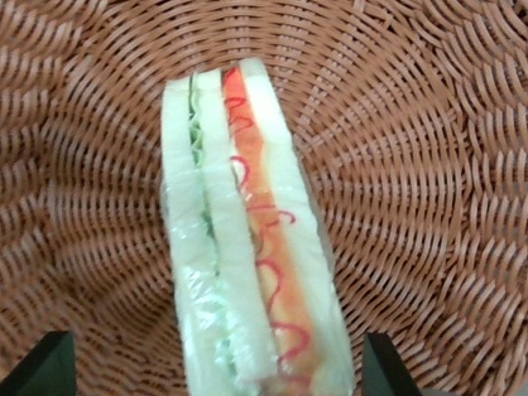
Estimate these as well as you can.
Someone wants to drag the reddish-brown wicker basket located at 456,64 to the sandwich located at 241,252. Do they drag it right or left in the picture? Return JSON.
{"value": "left"}

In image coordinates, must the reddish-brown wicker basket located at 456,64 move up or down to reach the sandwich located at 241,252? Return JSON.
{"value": "down"}

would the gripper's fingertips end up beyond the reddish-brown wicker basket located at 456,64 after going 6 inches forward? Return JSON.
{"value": true}

